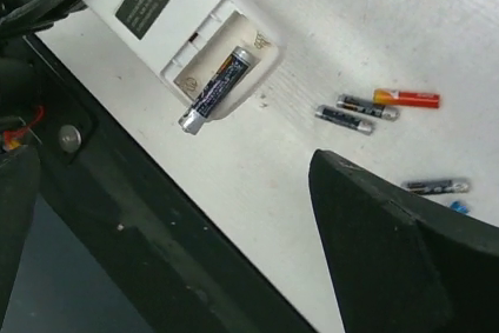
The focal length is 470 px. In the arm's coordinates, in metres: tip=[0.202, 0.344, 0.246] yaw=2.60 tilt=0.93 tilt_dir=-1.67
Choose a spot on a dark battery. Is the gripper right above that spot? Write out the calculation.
Dark battery: at (217, 88)
Spot straight below the gripper: (328, 111)
Offset right in the picture ≈ -0.008 m
Offset up in the picture ≈ 0.021 m
Picture right, in the arm's axes = (cos(yaw), sin(yaw)) = (cos(2.60), sin(2.60)) = (-0.857, 0.516)
Picture up, in the arm's axes = (-sin(yaw), cos(yaw)) = (-0.516, -0.857)
Move = offset right · picture right + offset up · picture up = -0.008 · (-0.857, 0.516) + 0.021 · (-0.516, -0.857) = (-0.004, -0.022) m
Target = tip + move = (0.202, 0.344) + (-0.004, -0.022) = (0.198, 0.322) m
Length of the move = √((-0.004)² + (-0.022)²) = 0.022 m
Lined up (within 0.02 m)? 0.022 ≥ 0.02, so no
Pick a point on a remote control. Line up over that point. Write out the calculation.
Remote control: at (178, 30)
Spot straight below the gripper: (328, 111)
Offset right in the picture ≈ -0.024 m
Offset up in the picture ≈ 0.045 m
Picture right, in the arm's axes = (cos(yaw), sin(yaw)) = (cos(2.60), sin(2.60)) = (-0.857, 0.516)
Picture up, in the arm's axes = (-sin(yaw), cos(yaw)) = (-0.516, -0.857)
Move = offset right · picture right + offset up · picture up = -0.024 · (-0.857, 0.516) + 0.045 · (-0.516, -0.857) = (-0.003, -0.051) m
Target = tip + move = (0.202, 0.344) + (-0.003, -0.051) = (0.199, 0.293) m
Length of the move = √((-0.003)² + (-0.051)²) = 0.051 m
Lined up to begin with (within 0.02 m)? 0.051 ≥ 0.02, so no
